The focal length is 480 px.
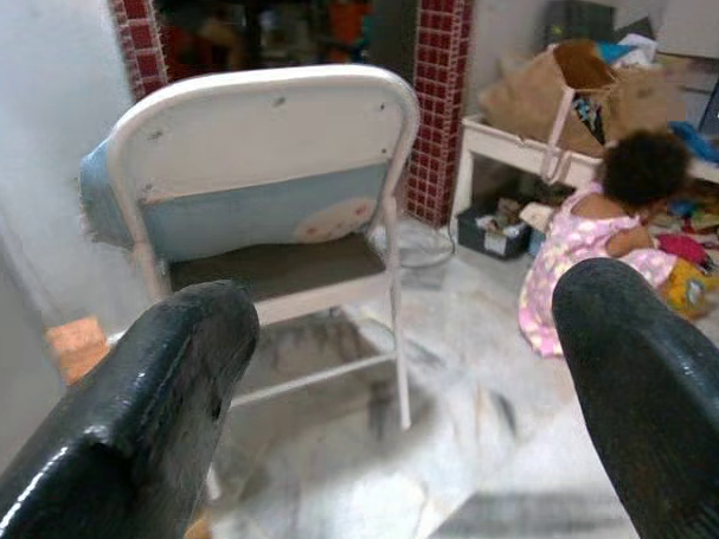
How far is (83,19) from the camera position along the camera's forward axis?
874mm

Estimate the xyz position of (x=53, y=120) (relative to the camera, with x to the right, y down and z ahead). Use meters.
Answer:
(-0.586, -0.286, 0.912)

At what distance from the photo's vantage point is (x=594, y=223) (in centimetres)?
116.5

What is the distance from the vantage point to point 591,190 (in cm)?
121.4

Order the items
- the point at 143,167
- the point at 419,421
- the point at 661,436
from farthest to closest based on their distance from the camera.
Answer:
the point at 419,421
the point at 143,167
the point at 661,436

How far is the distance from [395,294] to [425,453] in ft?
1.164

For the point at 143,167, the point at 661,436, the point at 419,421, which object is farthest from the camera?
the point at 419,421

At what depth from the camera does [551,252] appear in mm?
1214

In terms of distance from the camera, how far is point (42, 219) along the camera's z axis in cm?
97.1

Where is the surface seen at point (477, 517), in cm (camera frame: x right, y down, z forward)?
(22.3, 46.8, 89.4)

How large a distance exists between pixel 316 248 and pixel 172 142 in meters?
0.379

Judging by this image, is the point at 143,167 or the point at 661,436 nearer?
the point at 661,436

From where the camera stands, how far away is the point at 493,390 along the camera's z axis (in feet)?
3.710

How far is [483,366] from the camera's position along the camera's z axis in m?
1.195

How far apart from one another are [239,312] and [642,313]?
71 mm

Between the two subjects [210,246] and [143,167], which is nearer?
[143,167]

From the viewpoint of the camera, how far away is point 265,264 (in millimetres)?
879

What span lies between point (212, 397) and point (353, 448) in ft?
3.284

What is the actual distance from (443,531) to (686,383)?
944mm

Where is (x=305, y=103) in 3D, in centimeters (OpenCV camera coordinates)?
(-7.0, -21.1, 60.5)

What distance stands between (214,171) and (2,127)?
20.60 inches

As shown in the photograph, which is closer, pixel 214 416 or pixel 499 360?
pixel 214 416

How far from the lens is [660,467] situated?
6.7cm
